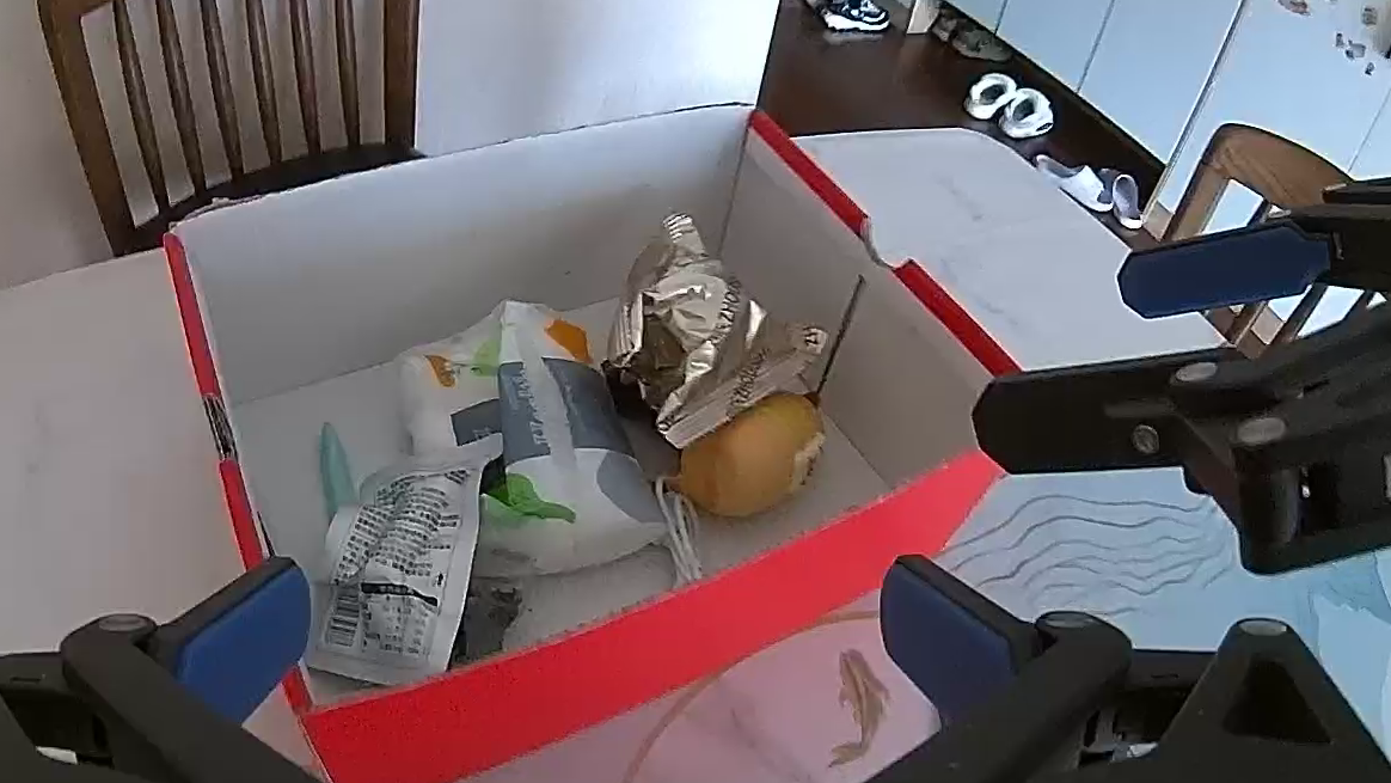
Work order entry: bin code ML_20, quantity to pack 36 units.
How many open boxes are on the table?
One
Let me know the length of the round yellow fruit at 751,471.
2.7 inches
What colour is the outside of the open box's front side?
Bright red
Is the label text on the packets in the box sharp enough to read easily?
No, it's mostly blurry
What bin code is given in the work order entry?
ML_20
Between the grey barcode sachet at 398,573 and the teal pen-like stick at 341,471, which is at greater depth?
the teal pen-like stick
